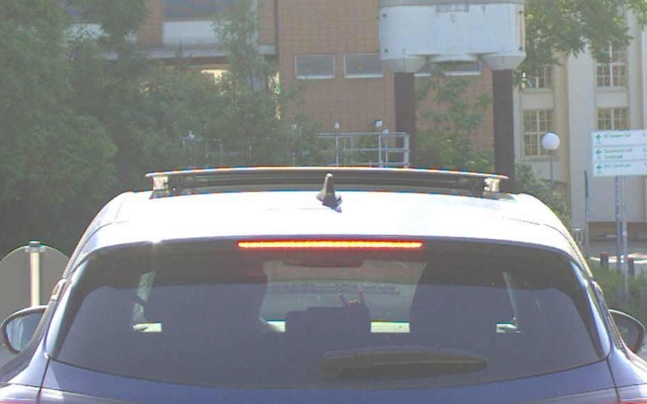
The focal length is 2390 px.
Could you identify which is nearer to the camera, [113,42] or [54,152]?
[54,152]

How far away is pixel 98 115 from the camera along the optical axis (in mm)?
54749

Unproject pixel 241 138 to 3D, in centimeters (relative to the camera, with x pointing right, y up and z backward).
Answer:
(-145, 110, -4237)

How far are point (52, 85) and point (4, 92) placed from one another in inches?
41.9

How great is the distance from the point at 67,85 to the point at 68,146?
56.2 inches

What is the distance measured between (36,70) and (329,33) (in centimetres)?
2781

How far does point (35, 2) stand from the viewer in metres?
53.6

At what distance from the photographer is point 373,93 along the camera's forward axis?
3134 inches

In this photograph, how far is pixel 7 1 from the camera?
53652 millimetres

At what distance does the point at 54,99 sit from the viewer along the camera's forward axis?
52.9 metres

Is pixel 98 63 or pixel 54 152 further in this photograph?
pixel 98 63

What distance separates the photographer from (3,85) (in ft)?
173

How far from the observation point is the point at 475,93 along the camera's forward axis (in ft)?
224

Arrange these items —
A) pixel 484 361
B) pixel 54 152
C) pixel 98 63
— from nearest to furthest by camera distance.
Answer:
pixel 484 361
pixel 54 152
pixel 98 63

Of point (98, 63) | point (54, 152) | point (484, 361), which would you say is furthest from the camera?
point (98, 63)

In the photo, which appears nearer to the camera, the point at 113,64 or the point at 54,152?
the point at 54,152

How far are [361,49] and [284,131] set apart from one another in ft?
127

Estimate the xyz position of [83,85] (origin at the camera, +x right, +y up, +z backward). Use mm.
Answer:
(-5327, 2574, -53281)

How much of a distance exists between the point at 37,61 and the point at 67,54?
2.45 ft

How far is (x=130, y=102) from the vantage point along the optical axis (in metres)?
61.5

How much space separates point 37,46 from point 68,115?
6.59 feet

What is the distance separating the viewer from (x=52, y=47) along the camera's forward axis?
175 ft

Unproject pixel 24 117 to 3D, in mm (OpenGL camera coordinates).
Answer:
(-7798, 2195, -62582)
